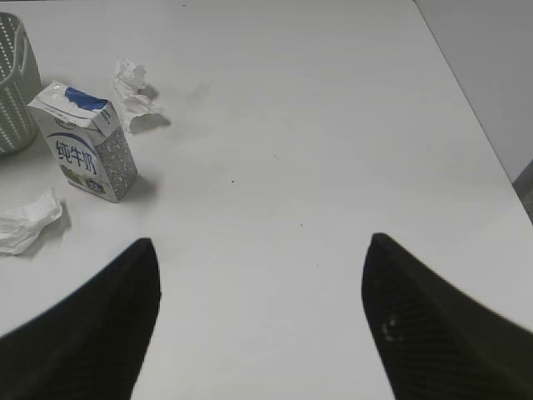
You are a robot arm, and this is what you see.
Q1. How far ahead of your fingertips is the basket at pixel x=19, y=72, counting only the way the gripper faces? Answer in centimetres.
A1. 35

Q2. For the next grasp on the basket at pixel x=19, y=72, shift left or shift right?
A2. left

